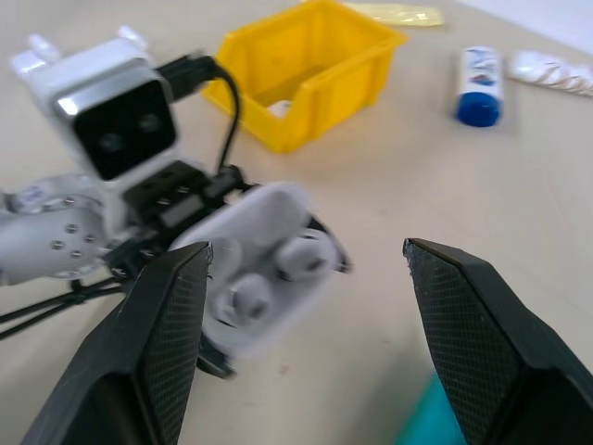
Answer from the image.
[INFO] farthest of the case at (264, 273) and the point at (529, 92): point at (529, 92)
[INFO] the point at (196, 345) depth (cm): 8.6
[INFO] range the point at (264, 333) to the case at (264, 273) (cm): 2.2
